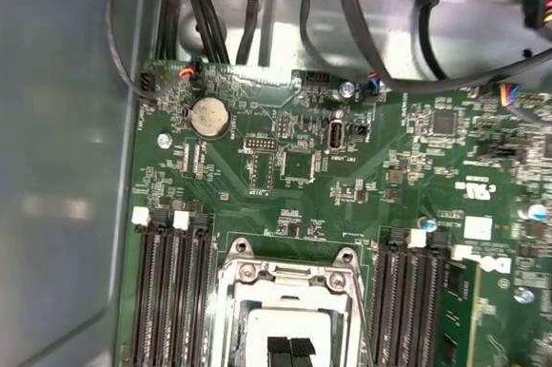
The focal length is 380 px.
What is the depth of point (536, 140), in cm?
19.4
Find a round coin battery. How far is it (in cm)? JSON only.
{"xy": [210, 117], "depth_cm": 19.5}
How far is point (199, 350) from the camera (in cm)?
19.8
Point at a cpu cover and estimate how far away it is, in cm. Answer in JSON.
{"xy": [242, 274], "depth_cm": 19.3}
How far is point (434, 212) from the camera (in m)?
0.196
